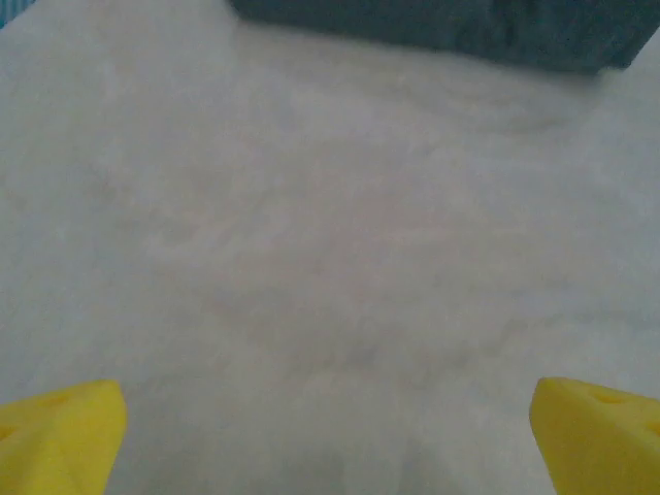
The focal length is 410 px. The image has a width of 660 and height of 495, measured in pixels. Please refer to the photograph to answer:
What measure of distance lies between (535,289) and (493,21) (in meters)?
0.161

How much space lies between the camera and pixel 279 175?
0.627 ft

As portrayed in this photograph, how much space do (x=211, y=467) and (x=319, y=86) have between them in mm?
191

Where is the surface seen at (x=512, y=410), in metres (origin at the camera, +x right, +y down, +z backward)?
(0.067, 0.057, -0.142)

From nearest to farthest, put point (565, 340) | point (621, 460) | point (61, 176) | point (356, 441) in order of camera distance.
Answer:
point (621, 460), point (356, 441), point (565, 340), point (61, 176)

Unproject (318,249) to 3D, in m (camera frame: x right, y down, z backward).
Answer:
(-0.003, 0.000, -0.172)

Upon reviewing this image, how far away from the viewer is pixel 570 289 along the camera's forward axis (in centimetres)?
16.9

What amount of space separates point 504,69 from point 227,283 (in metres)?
0.209

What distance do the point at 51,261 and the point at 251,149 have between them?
0.099 m

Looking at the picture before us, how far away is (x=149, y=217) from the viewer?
17.5 centimetres

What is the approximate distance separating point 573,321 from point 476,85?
14.5cm

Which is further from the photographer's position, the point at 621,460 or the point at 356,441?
the point at 356,441

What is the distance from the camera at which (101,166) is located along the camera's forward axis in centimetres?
18.8

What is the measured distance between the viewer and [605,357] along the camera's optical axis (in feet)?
0.506

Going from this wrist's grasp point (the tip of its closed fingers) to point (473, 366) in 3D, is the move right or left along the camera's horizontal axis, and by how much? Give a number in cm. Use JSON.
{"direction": "right", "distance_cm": 5.5}

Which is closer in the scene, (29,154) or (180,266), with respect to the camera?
(180,266)

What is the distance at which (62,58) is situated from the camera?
0.227m

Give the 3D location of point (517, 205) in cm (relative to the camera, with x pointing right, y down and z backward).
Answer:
(9.1, -2.0, -19.0)

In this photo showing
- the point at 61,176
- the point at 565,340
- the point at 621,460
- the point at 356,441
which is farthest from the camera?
the point at 61,176

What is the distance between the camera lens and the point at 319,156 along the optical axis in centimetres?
19.9

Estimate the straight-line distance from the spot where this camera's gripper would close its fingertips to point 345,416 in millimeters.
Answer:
51

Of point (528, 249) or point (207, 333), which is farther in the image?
point (528, 249)

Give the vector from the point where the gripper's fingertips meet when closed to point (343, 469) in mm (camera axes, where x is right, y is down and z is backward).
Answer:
(6, 36, -37)

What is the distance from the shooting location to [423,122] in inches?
8.47

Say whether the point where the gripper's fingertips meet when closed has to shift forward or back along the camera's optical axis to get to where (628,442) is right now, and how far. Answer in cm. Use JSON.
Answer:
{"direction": "back", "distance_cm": 2.8}

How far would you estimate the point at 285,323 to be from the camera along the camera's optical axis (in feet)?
0.506

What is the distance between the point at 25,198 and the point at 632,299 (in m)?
0.265
